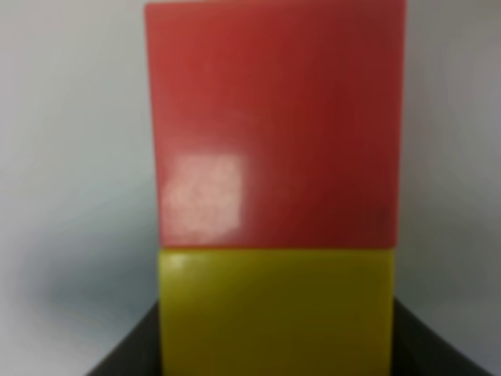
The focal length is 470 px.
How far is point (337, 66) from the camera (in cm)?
8.5
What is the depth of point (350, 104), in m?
0.086
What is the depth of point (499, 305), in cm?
10.0
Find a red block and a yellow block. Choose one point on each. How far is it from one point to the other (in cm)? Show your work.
Red block: pixel (274, 117), depth ≈ 8.7 cm
Yellow block: pixel (274, 313), depth ≈ 9.2 cm
Difference across the image ≈ 3.7 cm
Depth difference = 9.2 - 8.7 = 0.5 cm
Straight-line distance = √(difference across the image² + depth difference²) = √(3.7² + 0.5²) = 3.7 cm
